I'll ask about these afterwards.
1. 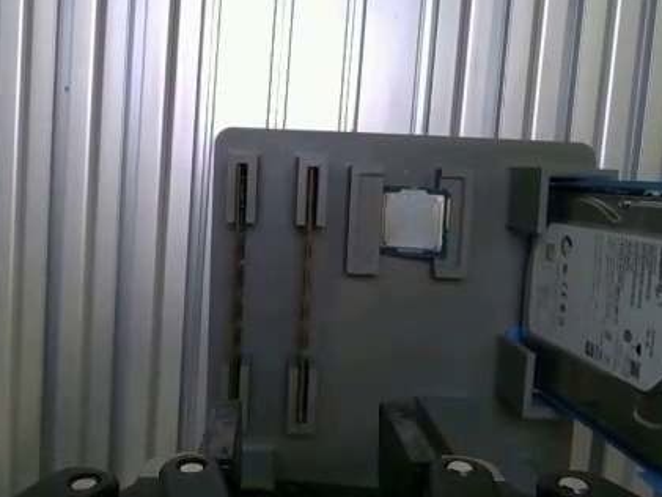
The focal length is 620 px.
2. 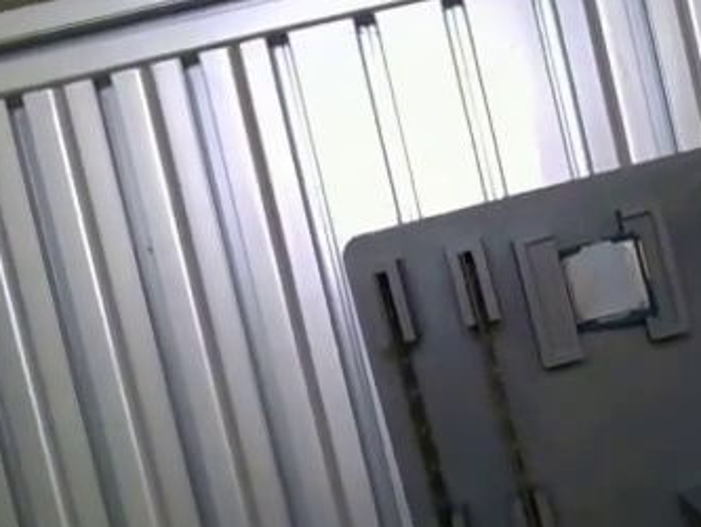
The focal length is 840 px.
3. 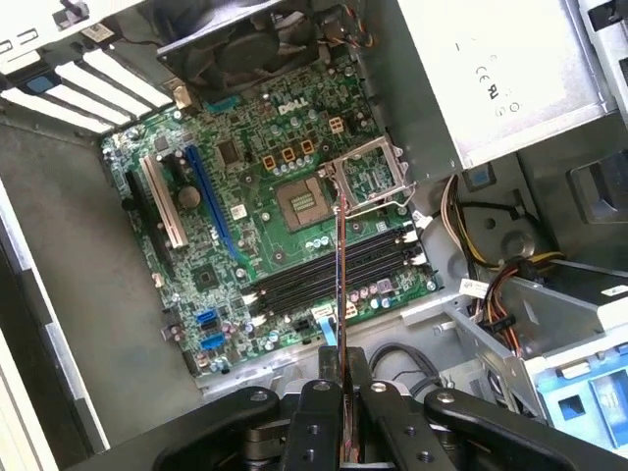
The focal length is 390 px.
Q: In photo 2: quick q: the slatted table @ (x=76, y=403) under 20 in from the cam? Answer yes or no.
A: yes
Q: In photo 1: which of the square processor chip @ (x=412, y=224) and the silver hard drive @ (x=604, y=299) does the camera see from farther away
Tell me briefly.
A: The square processor chip is farther.
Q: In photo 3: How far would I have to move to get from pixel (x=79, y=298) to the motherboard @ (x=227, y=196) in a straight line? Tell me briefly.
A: About 6 in apart.
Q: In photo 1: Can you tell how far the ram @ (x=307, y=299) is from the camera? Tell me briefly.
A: Roughly 13 in from the viewpoint.
